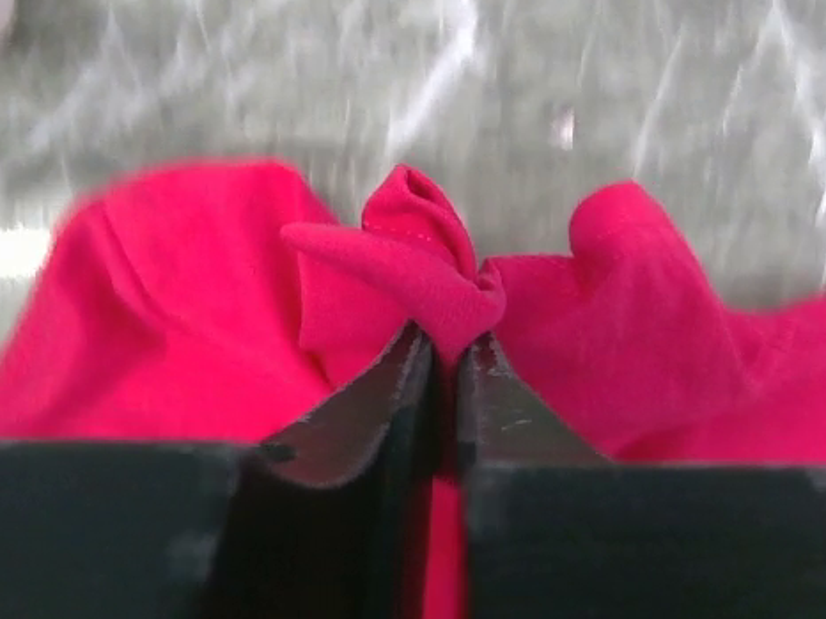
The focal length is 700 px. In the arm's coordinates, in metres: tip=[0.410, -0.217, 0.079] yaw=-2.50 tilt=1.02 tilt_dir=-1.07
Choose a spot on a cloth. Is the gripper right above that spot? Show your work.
Cloth: at (204, 304)
Going straight down, the gripper lands at: (416, 329)
Gap right in the image ≈ -0.059 m
Gap up in the image ≈ 0.006 m
Image right, in the arm's axes = (cos(yaw), sin(yaw)) = (cos(-2.50), sin(-2.50)) = (-0.801, -0.598)
Image up, in the arm's axes = (-sin(yaw), cos(yaw)) = (0.598, -0.801)
Move = gap right * image right + gap up * image up = -0.059 * (-0.801, -0.598) + 0.006 * (0.598, -0.801) = (0.051, 0.030) m
New position = tip + move = (0.410, -0.217) + (0.051, 0.030) = (0.461, -0.187) m
Distance to move = sqrt(0.051^2 + 0.030^2) = 0.059 m
Lined up (within 0.02 m)? 0.059 >= 0.02, so no
